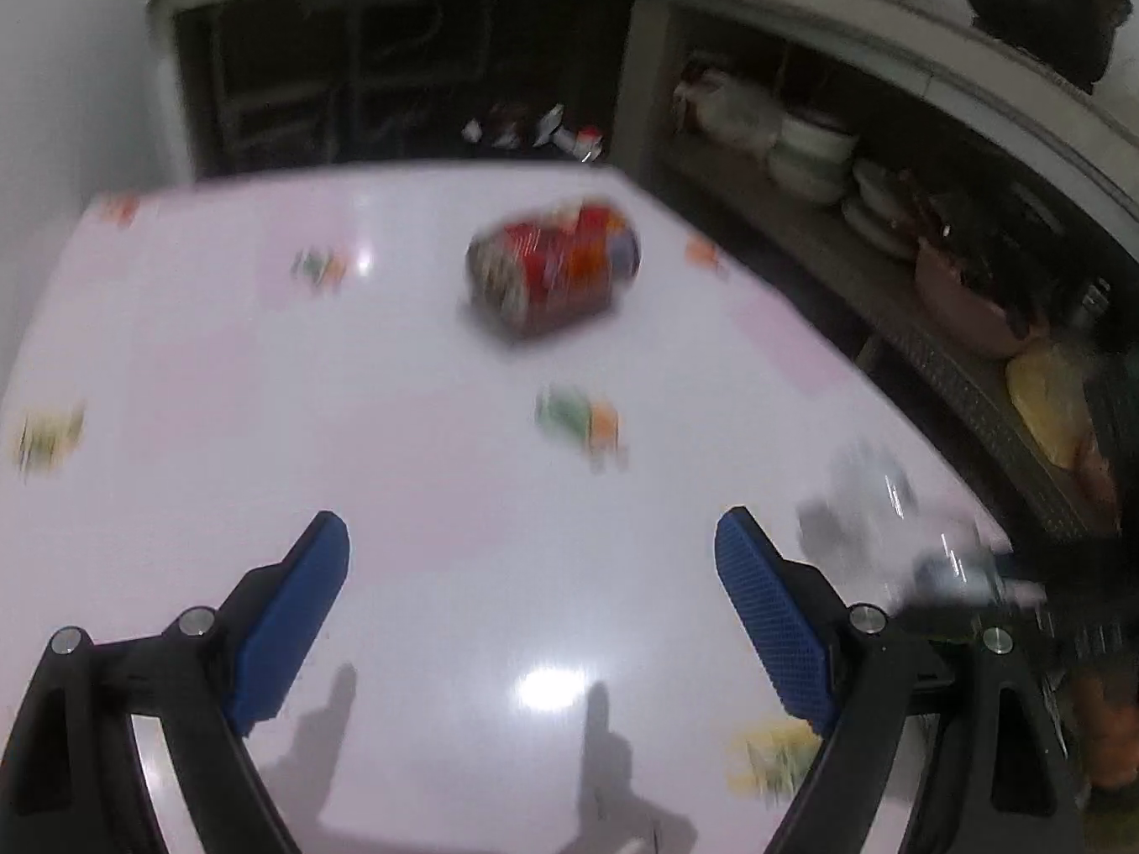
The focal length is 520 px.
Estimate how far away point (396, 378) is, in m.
0.26
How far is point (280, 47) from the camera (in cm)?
106.5
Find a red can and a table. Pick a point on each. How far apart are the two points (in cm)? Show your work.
Red can: at (555, 268), depth: about 26.3 cm
Table: at (194, 368), depth: about 24.9 cm
Difference in the image plane: about 21.2 cm
Depth difference = 26.3 - 24.9 = 1.4 cm
Total distance = sqrt(difference in the image plane^2 + depth difference^2) = sqrt(21.2^2 + 1.4^2) = 21.2 cm
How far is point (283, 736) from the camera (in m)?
0.14
